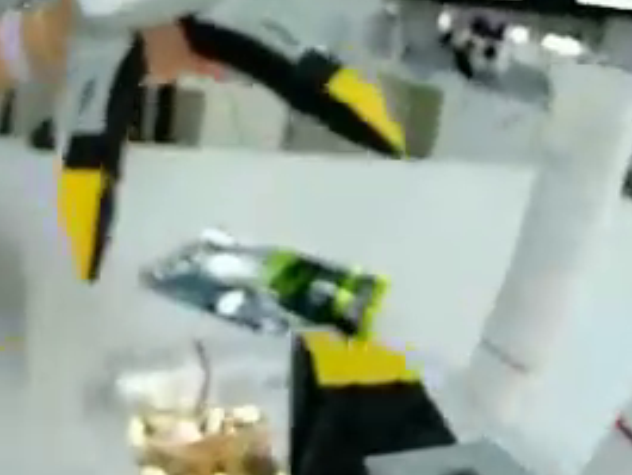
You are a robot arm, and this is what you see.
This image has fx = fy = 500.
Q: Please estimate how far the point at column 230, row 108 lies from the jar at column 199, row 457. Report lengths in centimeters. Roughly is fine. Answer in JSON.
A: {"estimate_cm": 209}
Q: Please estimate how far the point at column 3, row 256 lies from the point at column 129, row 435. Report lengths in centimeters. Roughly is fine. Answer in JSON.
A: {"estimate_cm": 18}
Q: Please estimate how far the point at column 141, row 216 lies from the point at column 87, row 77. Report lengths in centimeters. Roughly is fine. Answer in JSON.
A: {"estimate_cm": 22}
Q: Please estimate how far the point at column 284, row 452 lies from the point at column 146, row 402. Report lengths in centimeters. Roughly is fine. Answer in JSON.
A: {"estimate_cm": 7}
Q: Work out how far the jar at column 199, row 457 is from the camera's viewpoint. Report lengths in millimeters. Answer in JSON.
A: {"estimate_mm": 210}
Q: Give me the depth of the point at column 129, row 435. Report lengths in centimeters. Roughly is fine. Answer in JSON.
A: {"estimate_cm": 21}
